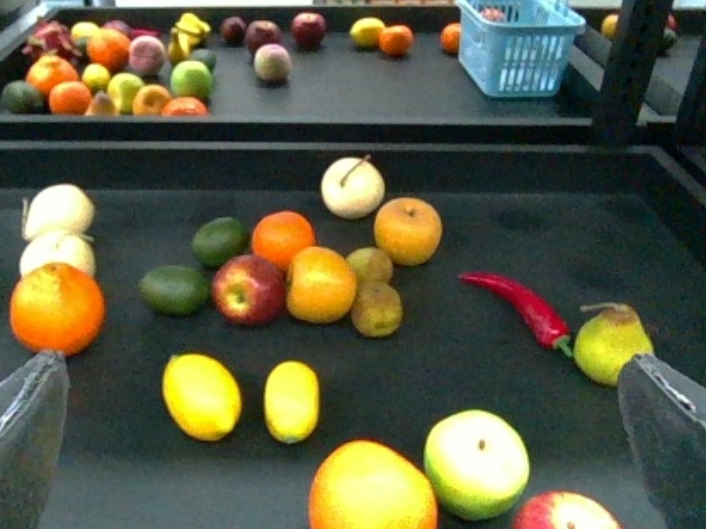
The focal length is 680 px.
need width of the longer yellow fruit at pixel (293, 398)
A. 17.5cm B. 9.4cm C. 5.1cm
C. 5.1cm
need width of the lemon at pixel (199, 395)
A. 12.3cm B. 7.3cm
B. 7.3cm
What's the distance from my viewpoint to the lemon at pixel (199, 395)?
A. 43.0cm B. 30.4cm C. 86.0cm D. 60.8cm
D. 60.8cm
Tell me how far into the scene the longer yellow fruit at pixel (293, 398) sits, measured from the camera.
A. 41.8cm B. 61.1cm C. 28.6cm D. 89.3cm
B. 61.1cm
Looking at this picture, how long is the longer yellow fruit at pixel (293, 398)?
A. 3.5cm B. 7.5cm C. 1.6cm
B. 7.5cm
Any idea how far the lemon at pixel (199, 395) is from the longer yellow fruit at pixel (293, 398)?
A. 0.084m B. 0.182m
A. 0.084m
